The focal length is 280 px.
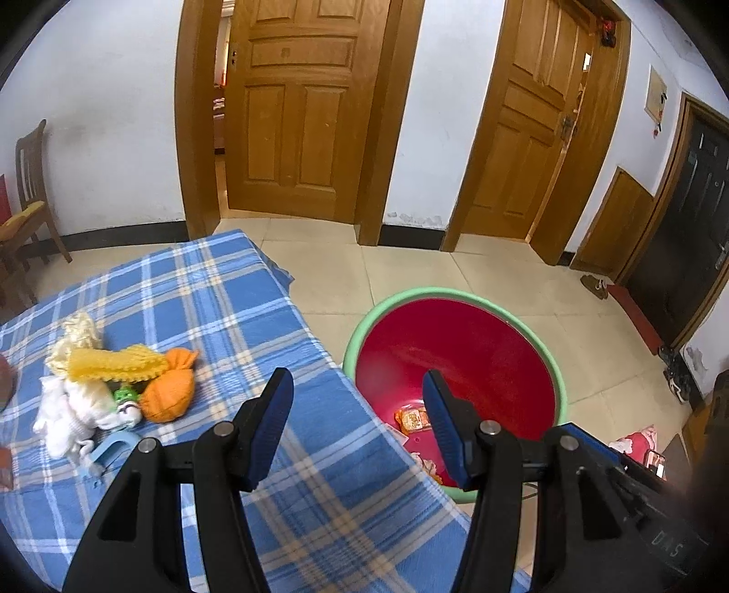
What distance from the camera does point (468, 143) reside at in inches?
42.20

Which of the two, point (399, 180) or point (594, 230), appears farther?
point (594, 230)

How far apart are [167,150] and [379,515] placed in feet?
4.658

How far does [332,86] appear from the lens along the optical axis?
1.042 m

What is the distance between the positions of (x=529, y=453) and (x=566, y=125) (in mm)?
2071

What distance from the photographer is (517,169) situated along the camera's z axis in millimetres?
1432

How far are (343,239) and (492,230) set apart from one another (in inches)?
40.90

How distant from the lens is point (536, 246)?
1738 mm

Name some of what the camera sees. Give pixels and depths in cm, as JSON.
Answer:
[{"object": "table", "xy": [254, 319], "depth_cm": 25.1}, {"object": "red basin", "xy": [456, 347], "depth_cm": 38.7}]

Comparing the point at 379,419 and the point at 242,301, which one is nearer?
the point at 379,419

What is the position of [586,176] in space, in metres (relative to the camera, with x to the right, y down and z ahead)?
(1.403, -0.781, 1.191)

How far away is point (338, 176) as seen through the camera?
136.6 cm

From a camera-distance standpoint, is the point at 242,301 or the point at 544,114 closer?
the point at 242,301

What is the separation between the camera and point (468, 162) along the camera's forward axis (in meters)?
1.142

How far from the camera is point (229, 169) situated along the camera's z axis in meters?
1.351

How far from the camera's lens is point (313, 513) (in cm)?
13.9

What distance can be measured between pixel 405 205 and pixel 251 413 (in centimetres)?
132.4

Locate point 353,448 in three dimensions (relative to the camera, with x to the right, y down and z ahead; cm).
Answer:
(-0.6, 10.3, 17.8)
